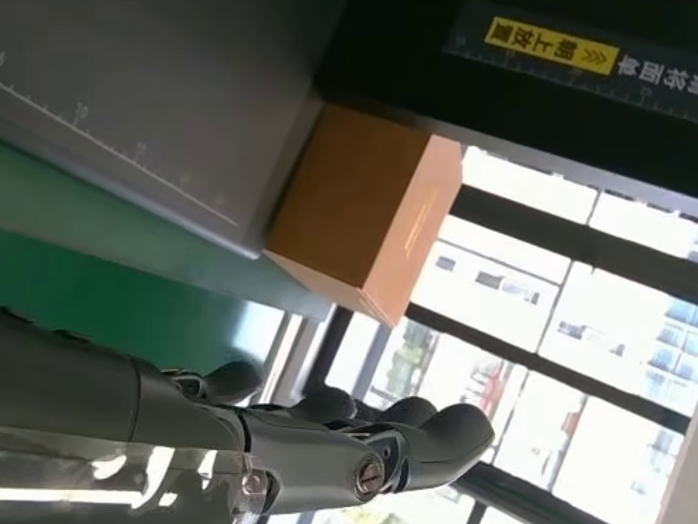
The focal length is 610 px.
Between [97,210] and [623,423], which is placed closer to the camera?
[97,210]

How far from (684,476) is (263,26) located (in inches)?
103.05

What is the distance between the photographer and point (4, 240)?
32.1cm

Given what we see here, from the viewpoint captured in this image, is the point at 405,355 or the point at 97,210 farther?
the point at 405,355

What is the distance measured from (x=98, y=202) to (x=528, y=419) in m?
2.88

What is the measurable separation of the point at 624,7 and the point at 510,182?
9.718ft

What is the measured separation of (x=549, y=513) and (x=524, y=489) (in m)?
0.14

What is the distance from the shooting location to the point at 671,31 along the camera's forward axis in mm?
414

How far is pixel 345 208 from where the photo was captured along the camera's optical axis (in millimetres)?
517

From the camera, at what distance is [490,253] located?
319.4 cm

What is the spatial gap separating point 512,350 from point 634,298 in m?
0.62

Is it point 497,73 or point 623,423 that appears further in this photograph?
point 623,423

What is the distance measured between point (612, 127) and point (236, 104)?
9.94 inches

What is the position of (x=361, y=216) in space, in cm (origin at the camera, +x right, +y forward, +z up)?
(1.0, 51.7, 3.9)

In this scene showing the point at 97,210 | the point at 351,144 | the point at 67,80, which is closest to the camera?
the point at 67,80

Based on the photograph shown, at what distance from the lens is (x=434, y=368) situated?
123.69 inches

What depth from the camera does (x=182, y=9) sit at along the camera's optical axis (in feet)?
1.03

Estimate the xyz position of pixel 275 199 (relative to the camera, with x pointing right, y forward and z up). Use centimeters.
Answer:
(-6.0, 49.6, 5.1)

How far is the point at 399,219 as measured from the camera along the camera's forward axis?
53.2 centimetres

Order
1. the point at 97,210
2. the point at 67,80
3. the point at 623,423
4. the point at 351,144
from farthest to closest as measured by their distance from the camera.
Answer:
the point at 623,423 → the point at 351,144 → the point at 97,210 → the point at 67,80

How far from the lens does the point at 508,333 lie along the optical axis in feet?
10.07

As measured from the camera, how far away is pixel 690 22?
411mm

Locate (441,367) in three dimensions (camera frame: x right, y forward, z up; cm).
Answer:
(47.0, 313.5, -53.2)
